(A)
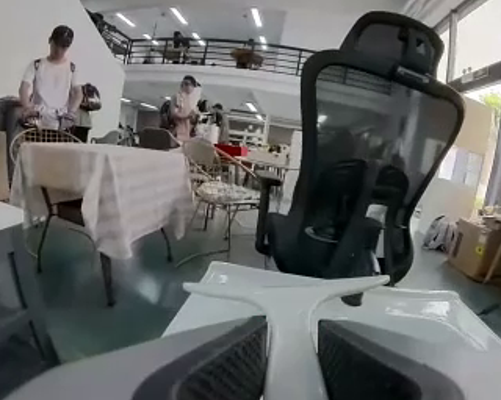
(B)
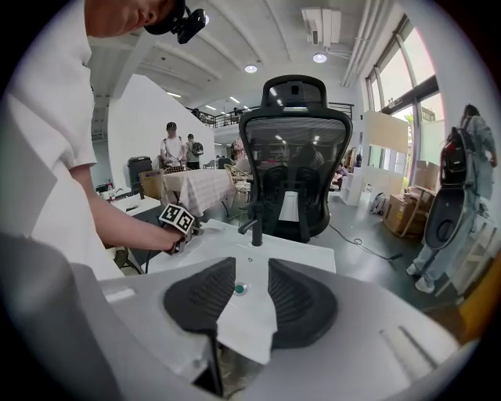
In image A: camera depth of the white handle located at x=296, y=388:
3.2 inches
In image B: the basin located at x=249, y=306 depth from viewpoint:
9.4 inches
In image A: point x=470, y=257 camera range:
64.1 inches
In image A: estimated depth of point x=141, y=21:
235.2 inches
